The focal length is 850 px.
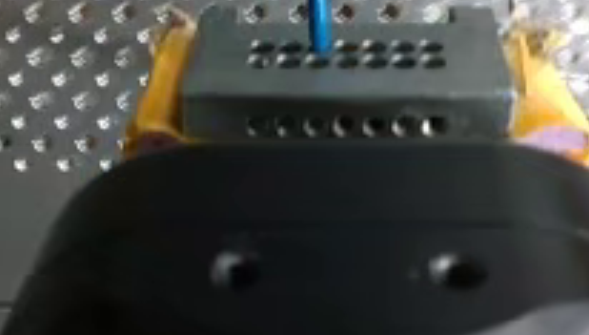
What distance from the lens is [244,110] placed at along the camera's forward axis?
119 millimetres

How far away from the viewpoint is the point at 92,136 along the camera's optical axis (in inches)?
15.81

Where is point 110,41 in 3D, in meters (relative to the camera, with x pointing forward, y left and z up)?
(0.391, 0.084, 0.058)

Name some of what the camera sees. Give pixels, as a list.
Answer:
- dark grey plastic connector block (344, 78)

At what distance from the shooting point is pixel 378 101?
11.7cm

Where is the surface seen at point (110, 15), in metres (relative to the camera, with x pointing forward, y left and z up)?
(0.388, 0.084, 0.069)

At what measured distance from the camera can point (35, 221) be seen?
1.354ft

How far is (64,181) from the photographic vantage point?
40.7 cm

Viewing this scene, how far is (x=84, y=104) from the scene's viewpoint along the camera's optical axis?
15.78 inches

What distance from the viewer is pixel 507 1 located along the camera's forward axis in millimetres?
374

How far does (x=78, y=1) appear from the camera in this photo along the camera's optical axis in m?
0.388
